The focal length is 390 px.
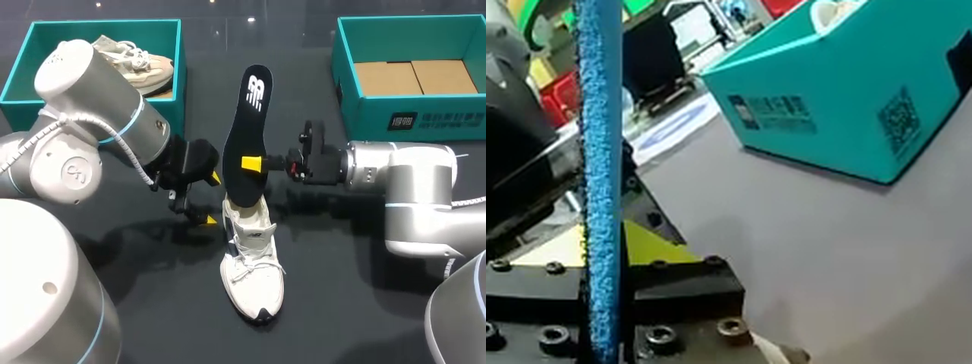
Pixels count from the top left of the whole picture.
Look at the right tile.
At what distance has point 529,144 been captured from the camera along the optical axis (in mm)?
172

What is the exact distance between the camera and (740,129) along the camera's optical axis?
1.970 feet

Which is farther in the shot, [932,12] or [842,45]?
[932,12]

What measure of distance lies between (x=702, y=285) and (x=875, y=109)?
0.849ft

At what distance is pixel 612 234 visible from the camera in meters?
0.075

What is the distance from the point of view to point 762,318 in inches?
10.91

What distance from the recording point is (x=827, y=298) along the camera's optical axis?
25.9 centimetres

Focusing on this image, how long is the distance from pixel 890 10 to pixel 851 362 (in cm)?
26.2

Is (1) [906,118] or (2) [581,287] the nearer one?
(2) [581,287]

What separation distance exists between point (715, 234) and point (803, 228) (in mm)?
124

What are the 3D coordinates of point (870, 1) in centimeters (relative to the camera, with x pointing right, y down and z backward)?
(12.4, -13.4, -28.2)

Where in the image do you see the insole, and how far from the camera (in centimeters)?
[604, 30], 5.9 centimeters

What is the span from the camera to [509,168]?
6.90 inches

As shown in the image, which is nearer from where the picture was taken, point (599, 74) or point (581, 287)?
point (599, 74)

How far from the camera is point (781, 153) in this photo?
511 millimetres

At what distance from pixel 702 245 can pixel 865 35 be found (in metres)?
0.271

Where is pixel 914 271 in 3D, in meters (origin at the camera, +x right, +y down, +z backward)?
(0.122, 0.063, -0.229)

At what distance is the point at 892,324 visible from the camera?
206 millimetres
